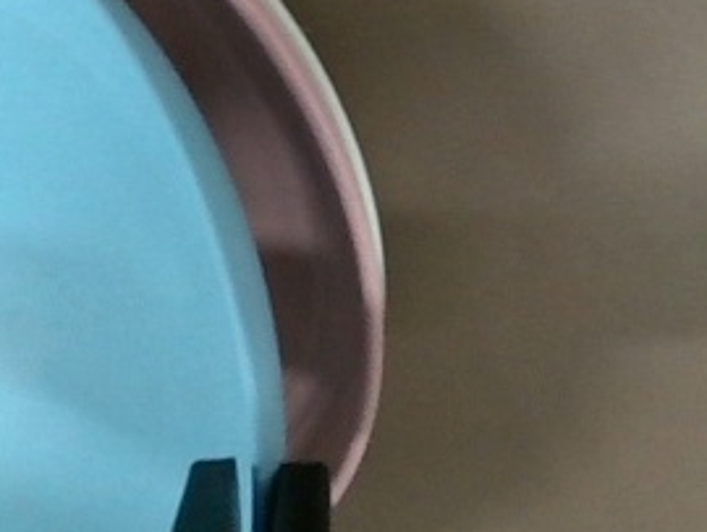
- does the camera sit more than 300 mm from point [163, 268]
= No.
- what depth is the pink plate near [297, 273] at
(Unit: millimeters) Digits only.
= 208
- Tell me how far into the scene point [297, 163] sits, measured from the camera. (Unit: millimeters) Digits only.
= 197
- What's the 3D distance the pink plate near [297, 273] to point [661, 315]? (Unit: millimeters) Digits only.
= 81
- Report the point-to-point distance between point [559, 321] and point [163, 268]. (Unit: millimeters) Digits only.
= 96
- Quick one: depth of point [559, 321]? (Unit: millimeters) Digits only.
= 232
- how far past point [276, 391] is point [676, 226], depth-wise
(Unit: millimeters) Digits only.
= 58
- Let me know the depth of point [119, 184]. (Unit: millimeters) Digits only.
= 179
